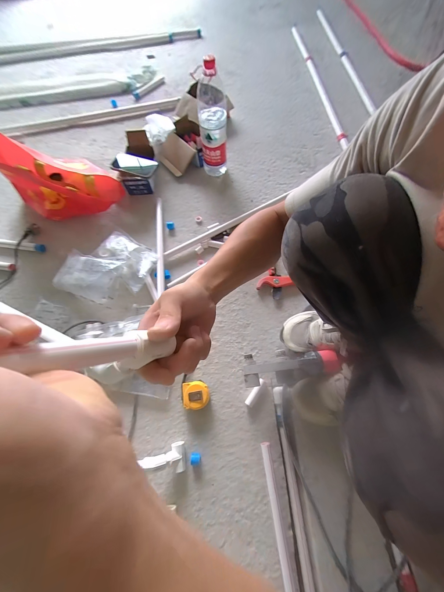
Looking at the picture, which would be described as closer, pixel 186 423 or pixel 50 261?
pixel 186 423

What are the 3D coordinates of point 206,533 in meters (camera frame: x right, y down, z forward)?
(-0.034, 0.503, 0.468)

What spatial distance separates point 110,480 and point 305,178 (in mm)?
991

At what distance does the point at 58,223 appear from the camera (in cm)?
78.8

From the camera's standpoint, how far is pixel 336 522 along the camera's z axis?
46.1 centimetres

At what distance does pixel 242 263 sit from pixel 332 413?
405mm

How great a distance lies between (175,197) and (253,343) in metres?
0.60

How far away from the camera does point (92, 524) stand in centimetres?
7.6

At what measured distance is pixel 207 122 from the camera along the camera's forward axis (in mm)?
694

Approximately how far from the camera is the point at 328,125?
3.134 feet

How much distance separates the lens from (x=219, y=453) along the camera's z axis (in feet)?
1.71

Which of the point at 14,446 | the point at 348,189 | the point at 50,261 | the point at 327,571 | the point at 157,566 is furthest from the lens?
the point at 50,261

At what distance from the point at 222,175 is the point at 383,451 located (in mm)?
925

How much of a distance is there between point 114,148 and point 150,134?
25.2cm

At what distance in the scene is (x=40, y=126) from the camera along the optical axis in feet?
3.34

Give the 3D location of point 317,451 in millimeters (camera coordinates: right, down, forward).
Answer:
(221, 361, 512)

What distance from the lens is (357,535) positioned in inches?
17.70

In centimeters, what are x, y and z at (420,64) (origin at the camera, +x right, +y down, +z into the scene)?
(97.5, -113.9, 108.5)

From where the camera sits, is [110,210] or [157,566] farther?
[110,210]

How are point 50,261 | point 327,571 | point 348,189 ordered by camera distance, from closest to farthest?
point 348,189 → point 327,571 → point 50,261

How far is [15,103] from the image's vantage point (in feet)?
3.74

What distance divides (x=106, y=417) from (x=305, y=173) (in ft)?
3.24

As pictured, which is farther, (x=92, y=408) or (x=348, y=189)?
(x=348, y=189)
